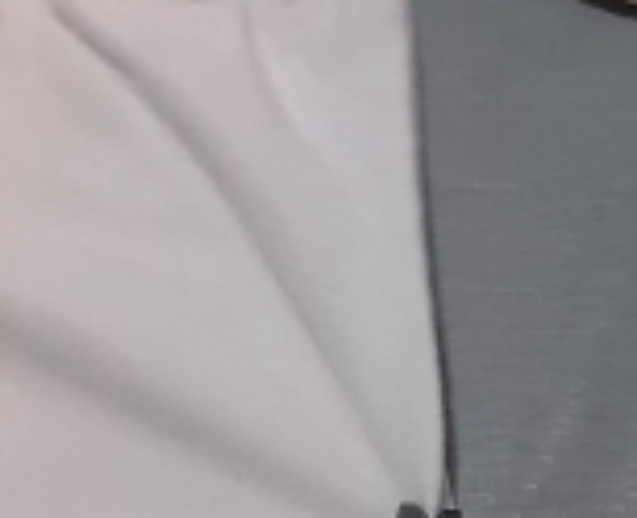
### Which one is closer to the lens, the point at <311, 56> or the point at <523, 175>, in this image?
The point at <523, 175>

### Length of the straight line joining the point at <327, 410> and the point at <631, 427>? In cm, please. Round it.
9 centimeters

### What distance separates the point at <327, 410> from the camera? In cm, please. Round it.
19 centimeters

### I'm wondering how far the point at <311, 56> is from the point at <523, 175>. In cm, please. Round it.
10 centimeters

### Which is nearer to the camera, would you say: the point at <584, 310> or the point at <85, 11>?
The point at <584, 310>

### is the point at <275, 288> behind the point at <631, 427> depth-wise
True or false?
True

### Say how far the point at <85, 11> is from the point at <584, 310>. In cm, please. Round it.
29 centimeters

